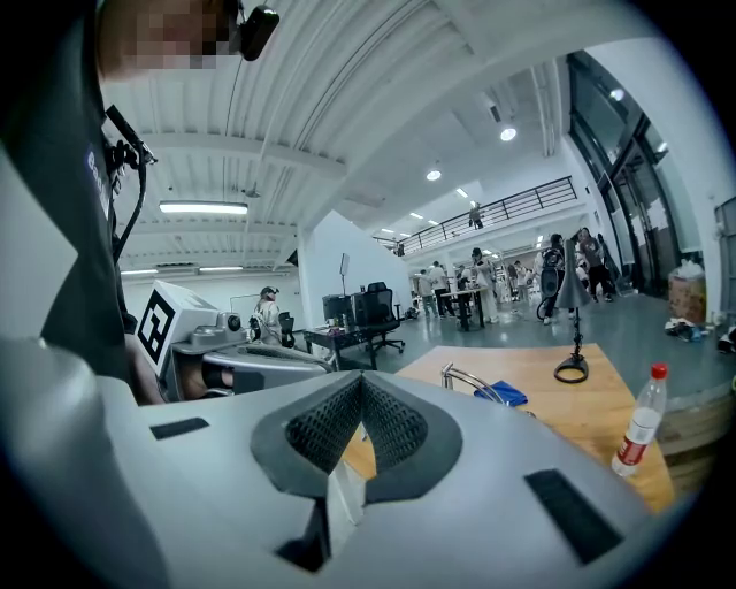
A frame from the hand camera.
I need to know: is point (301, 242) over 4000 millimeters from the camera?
No
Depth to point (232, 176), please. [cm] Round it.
155 centimeters
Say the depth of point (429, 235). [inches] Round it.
222 inches
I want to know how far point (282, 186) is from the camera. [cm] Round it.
199 centimeters
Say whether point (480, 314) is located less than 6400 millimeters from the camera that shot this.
Yes
